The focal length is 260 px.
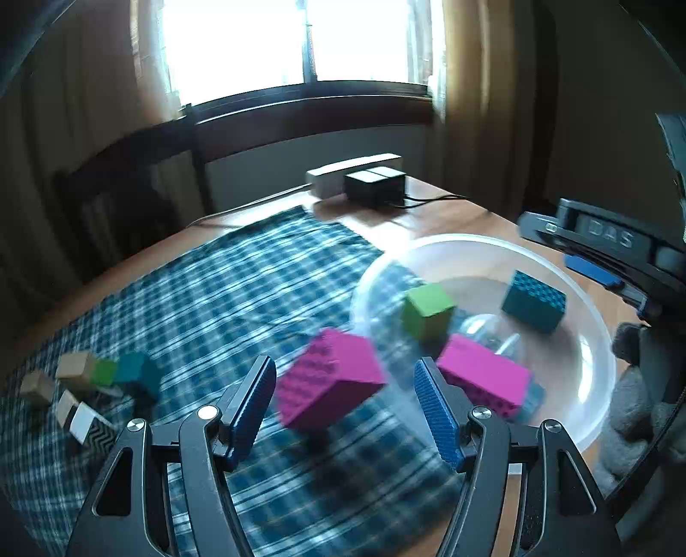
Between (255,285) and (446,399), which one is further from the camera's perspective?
(255,285)

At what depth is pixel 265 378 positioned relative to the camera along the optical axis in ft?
0.316

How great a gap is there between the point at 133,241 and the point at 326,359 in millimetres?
654

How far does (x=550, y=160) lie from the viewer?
1.674 meters

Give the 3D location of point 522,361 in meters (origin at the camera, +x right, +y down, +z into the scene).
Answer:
(0.143, 0.056, 0.170)

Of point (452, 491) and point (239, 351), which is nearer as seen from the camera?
point (452, 491)

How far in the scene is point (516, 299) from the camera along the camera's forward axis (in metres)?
0.194

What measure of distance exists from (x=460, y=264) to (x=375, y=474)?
21.0cm

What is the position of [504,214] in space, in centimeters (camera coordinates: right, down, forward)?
(89.2, -42.1, 122.2)

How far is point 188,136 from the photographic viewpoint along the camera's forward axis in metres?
0.437

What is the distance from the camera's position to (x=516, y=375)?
12.9cm

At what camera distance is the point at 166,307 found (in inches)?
9.36

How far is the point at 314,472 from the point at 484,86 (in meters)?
1.168

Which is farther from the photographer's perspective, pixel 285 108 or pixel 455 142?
pixel 455 142

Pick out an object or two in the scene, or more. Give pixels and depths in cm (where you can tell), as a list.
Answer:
- teal checkered block (534, 300): 18.1 cm
- chair (128, 193): 42.9 cm
- magenta block (327, 378): 9.9 cm
- blue plaid cloth (214, 300): 24.2 cm
- black adapter (365, 178): 36.3 cm
- clear plastic bowl (596, 342)

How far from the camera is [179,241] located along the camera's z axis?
1.158 feet

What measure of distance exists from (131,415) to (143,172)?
54.7cm

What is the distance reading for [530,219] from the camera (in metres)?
0.134
